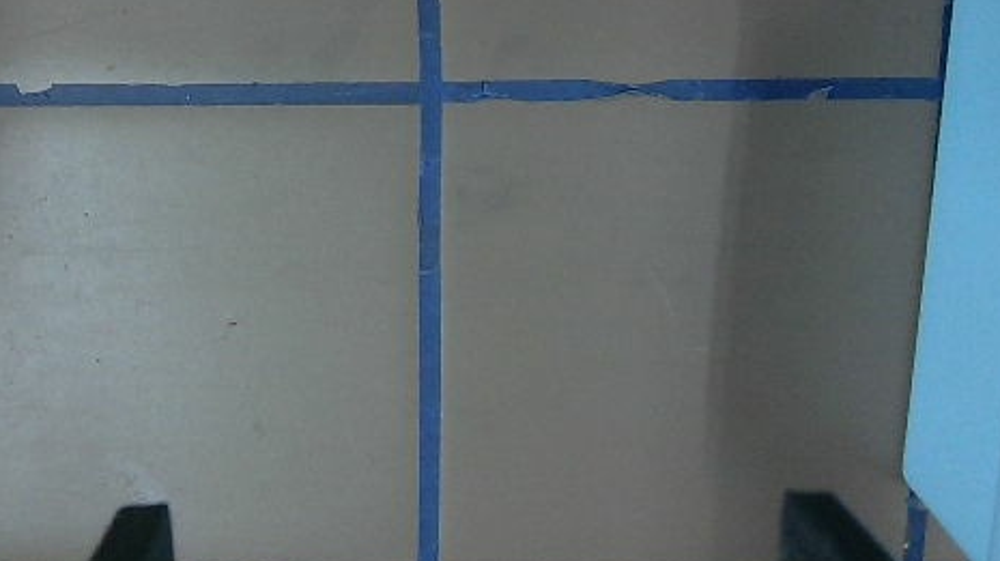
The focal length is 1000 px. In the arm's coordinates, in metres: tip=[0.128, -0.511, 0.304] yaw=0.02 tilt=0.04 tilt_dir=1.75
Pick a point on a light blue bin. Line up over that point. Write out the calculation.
Light blue bin: pixel (990, 463)
Where the gripper would land: (428, 240)
Offset right in the image ≈ 0.219 m
Offset up in the image ≈ -0.083 m
Image right, in the arm's axes = (cos(yaw), sin(yaw)) = (cos(0.02), sin(0.02)) = (1.000, 0.020)
Image up, in the arm's axes = (-sin(yaw), cos(yaw)) = (-0.020, 1.000)
Move = offset right × image right + offset up × image up = 0.219 × (1.000, 0.020) + (-0.083) × (-0.020, 1.000) = (0.221, -0.079) m
Goal = tip + move = (0.128, -0.511) + (0.221, -0.079) = (0.349, -0.590) m
Distance to move = √(0.221² + (-0.079)²) = 0.235 m
Lined up already (within 0.02 m)? 0.235 ≥ 0.02, so no
